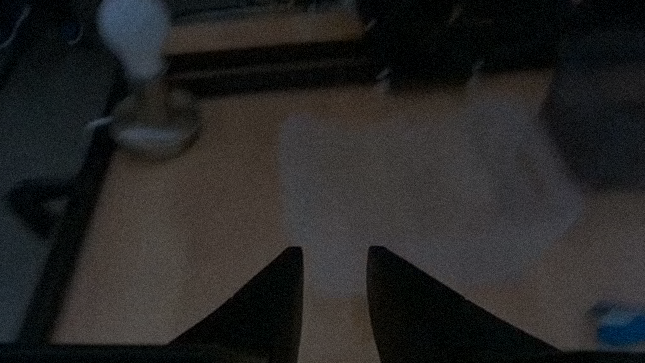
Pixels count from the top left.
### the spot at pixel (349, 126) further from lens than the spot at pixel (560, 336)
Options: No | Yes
Yes

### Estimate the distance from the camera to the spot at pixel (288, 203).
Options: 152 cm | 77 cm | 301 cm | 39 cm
39 cm

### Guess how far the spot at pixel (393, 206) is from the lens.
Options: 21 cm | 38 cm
38 cm

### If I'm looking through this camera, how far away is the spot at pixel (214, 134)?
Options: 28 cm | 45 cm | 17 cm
45 cm

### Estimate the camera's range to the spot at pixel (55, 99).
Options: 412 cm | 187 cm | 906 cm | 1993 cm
187 cm

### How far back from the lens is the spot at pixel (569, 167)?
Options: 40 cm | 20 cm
40 cm

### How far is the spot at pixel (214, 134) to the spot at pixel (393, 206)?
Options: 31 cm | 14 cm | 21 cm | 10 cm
21 cm

